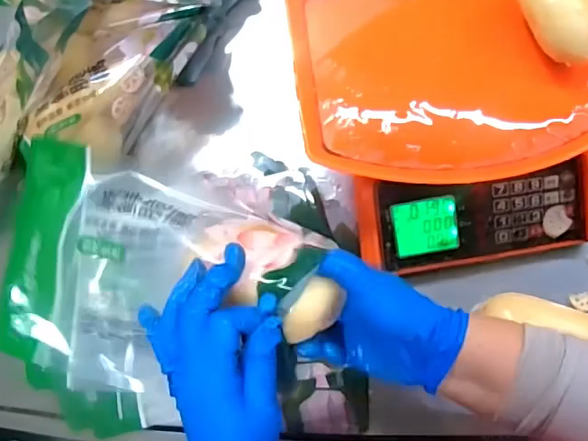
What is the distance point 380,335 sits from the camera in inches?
15.35

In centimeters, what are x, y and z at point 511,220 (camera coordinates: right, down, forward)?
(19.7, -0.3, 48.0)

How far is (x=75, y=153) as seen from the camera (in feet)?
1.512

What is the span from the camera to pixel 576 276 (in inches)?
19.66

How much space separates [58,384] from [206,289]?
0.279 m

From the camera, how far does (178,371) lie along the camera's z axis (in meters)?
0.353

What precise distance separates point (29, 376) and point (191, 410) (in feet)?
0.993

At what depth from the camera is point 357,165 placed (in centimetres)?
44.6

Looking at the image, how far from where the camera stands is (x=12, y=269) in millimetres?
458

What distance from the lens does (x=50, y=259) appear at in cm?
45.5

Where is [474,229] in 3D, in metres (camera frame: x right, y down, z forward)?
(0.162, 0.006, 0.483)

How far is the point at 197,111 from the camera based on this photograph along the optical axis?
2.013 feet

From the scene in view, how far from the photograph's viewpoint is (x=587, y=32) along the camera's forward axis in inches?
15.27

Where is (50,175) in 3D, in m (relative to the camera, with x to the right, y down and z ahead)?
(-0.218, -0.045, 0.461)
